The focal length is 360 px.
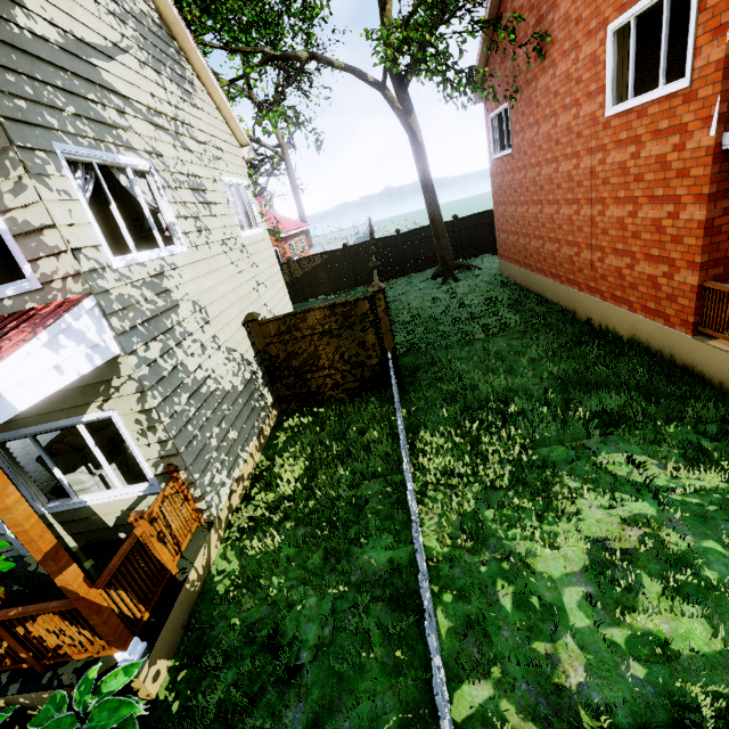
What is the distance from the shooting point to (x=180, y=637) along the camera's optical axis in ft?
14.1

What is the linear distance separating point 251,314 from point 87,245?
12.2ft

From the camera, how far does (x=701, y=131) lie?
520 cm

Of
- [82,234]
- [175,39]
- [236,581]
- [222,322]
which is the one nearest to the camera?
[82,234]

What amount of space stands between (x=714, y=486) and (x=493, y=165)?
12705 mm

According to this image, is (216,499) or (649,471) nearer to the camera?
(649,471)

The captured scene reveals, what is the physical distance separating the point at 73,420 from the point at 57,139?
11.0 feet

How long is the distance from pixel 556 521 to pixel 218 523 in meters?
4.74

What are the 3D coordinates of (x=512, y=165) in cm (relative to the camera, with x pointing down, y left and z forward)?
(-649, -482, 1190)

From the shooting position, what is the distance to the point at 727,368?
5609 mm

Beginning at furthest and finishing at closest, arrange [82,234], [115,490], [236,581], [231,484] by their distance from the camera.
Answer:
[231,484] → [115,490] → [236,581] → [82,234]

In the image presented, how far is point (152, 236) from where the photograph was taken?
27.9 ft

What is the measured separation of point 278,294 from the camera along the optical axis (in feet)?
36.3

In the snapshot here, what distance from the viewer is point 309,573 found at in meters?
4.55

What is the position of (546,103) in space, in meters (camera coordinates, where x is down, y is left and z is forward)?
(-6.49, -4.51, 9.05)

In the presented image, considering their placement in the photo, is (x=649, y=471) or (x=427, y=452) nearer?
(x=649, y=471)

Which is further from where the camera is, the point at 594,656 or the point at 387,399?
the point at 387,399

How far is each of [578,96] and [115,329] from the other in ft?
32.2

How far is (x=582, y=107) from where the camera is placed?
7.69m

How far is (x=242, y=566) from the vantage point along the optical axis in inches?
198

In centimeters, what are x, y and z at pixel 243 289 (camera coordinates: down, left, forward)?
(-172, 280, 841)

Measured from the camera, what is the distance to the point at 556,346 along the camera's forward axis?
8.66m

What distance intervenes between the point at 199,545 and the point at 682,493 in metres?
6.27
